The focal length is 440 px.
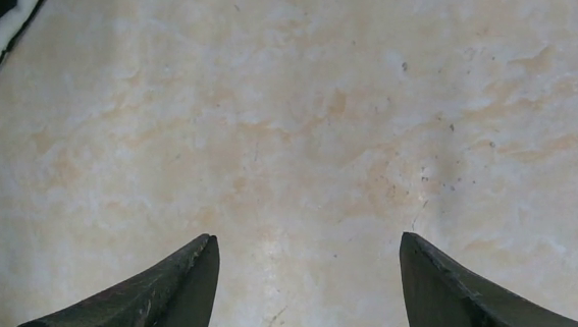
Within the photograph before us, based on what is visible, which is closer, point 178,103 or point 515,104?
point 515,104

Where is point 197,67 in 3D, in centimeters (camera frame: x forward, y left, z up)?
(40.7, 8.2, 8.6)

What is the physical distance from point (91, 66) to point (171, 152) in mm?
136

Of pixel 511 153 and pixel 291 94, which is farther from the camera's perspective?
pixel 291 94

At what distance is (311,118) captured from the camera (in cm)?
35.5

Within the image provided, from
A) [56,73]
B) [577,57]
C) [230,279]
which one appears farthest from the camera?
[56,73]

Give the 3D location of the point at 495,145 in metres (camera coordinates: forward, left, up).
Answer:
(0.291, -0.141, 0.012)

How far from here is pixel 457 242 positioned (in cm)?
30.4

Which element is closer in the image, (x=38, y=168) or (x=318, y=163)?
(x=318, y=163)

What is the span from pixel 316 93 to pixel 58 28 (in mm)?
312

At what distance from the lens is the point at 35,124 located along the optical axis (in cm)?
51.2

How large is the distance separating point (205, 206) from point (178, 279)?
304mm

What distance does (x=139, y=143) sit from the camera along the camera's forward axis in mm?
441

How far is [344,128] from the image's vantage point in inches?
13.46

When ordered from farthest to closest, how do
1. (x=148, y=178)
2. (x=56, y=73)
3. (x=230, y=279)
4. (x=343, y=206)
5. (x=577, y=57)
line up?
1. (x=56, y=73)
2. (x=148, y=178)
3. (x=230, y=279)
4. (x=343, y=206)
5. (x=577, y=57)

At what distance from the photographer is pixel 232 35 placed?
38.8 centimetres

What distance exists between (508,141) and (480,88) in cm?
4.1

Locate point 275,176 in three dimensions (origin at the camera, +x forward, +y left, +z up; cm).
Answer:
(37.1, 1.0, -1.1)

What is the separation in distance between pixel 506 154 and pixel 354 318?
6.63 inches

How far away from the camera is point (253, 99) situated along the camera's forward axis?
379 millimetres

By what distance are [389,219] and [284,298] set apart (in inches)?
4.54

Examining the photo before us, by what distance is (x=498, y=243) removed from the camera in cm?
29.1

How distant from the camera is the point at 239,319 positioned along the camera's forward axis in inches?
15.39
